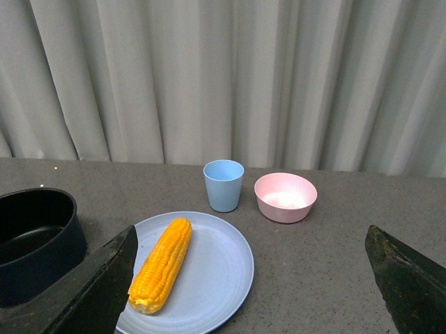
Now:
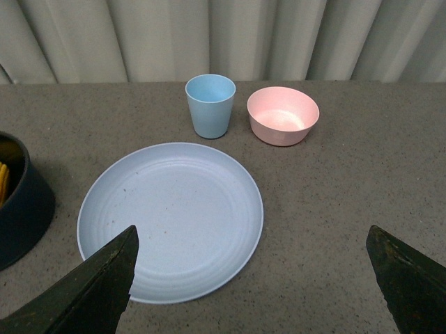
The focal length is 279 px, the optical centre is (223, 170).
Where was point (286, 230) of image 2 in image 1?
[276, 297]
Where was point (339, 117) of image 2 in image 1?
[341, 203]
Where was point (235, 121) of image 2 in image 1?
[245, 199]
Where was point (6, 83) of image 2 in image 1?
[74, 159]
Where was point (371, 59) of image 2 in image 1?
[375, 155]
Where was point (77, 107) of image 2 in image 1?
[121, 180]
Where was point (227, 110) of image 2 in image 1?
[236, 189]
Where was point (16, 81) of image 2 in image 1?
[81, 158]
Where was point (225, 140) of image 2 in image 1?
[234, 215]
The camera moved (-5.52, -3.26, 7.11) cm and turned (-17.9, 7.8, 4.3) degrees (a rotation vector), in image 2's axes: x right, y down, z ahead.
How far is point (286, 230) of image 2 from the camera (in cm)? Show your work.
Same point in image 1: (276, 297)
Lens distortion: small
Without the rotation = (276, 297) rotated by (17.9, -7.8, -4.3) degrees = (240, 198)
Shift in x = 240 − 286 = -46 px
Pixels from centre = 240 − 223 = 17 px
Depth = (focal length × move right − pixels from centre × move ahead) / shift = (279 × (-5.52) − 17 × 7.11) / (-46) = (-1540.08 − 120.87) / (-46) = -1660.95 / (-46) = 36.1 cm
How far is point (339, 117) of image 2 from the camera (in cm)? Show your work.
Same point in image 1: (341, 203)
Lens distortion: small
Without the rotation = (341, 203) rotated by (17.9, -7.8, -4.3) degrees = (299, 108)
Shift in x = 299 − 339 = -40 px
Pixels from centre = 299 − 223 = 76 px
Depth = (focal length × move right − pixels from centre × move ahead) / shift = (279 × (-5.52) − 76 × 7.11) / (-40) = (-1540.08 − 540.36) / (-40) = -2080.44 / (-40) = 52.0 cm
